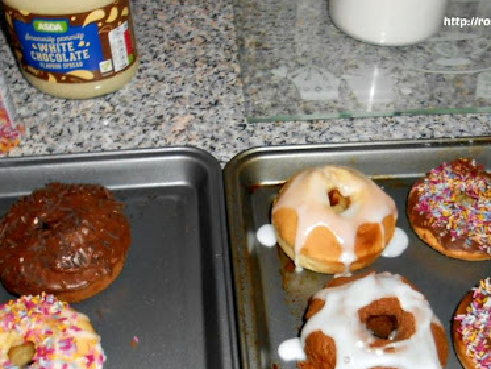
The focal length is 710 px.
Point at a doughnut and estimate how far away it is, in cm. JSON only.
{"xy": [370, 344], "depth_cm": 37.4}
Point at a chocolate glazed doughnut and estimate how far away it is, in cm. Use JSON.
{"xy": [62, 241], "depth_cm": 39.1}
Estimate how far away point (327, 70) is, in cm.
51.8
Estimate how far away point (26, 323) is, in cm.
36.5
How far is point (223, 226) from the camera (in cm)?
42.2
